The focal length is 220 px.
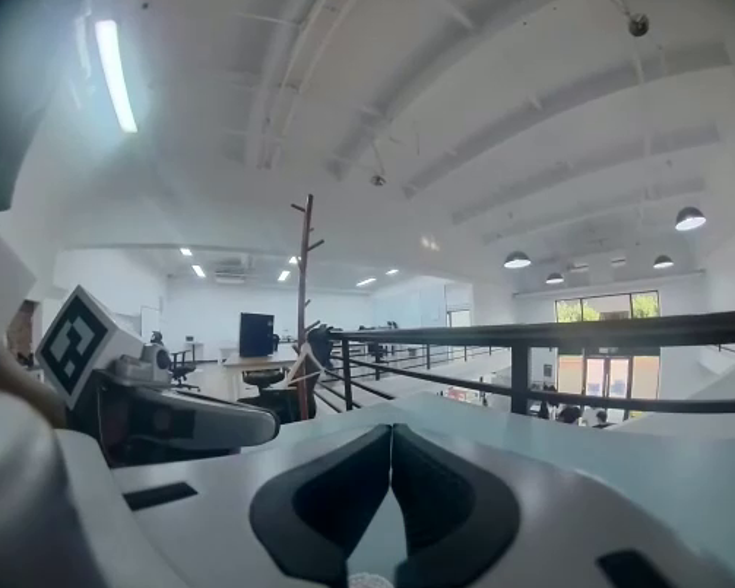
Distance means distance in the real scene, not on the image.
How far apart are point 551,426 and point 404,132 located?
347.4 cm

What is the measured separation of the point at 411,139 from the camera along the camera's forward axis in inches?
111.34

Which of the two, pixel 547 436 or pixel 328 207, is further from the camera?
pixel 328 207

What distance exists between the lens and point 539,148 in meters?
2.436

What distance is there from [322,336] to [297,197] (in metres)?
2.421

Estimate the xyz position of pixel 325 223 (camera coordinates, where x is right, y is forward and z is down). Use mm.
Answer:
(-696, 3571, -1140)

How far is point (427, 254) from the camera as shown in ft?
14.737

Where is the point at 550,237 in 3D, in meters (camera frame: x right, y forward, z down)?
(4.012, 3.940, -1.392)

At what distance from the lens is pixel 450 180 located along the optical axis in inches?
141.58

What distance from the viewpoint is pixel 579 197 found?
284.0 cm

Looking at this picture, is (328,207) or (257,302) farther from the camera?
(257,302)

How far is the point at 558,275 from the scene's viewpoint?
4370mm

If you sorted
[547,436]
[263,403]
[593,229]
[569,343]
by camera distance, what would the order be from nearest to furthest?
[547,436], [569,343], [263,403], [593,229]

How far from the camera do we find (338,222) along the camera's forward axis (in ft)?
12.043

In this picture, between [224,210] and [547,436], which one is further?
[224,210]

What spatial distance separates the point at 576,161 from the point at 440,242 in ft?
9.813

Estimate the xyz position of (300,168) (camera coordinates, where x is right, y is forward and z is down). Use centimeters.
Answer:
(-106.9, 323.9, -195.4)

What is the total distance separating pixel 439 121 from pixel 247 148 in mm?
2538

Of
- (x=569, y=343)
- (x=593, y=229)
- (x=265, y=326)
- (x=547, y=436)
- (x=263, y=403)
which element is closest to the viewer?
(x=547, y=436)

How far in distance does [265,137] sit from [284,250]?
1545 mm

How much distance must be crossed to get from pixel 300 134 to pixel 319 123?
1.040 feet

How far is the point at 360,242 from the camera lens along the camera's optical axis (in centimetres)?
388.4

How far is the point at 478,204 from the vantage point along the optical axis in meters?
4.028
